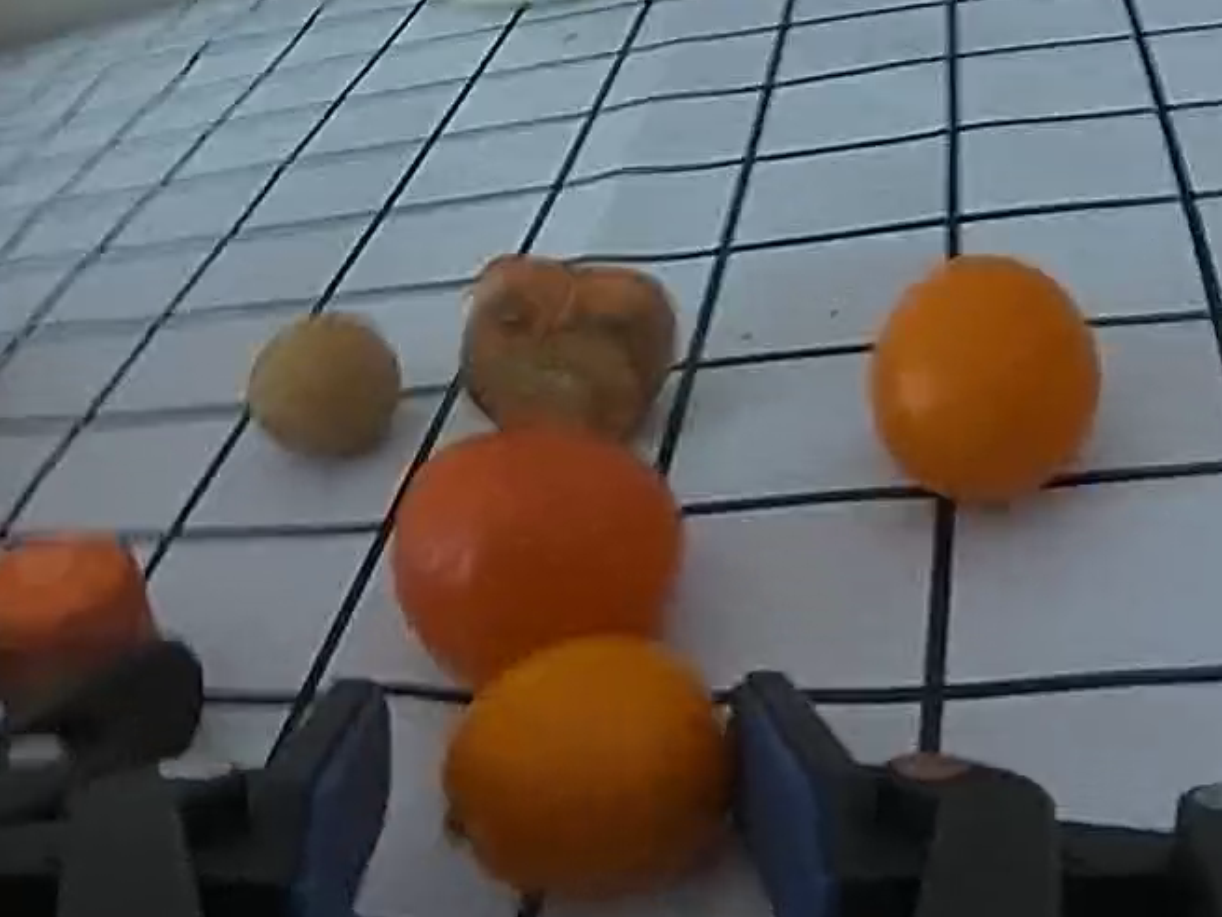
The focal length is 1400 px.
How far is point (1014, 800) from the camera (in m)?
0.090
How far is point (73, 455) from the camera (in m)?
0.295
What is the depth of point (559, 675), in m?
0.139
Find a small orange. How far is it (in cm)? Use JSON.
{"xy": [535, 537], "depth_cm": 17.9}
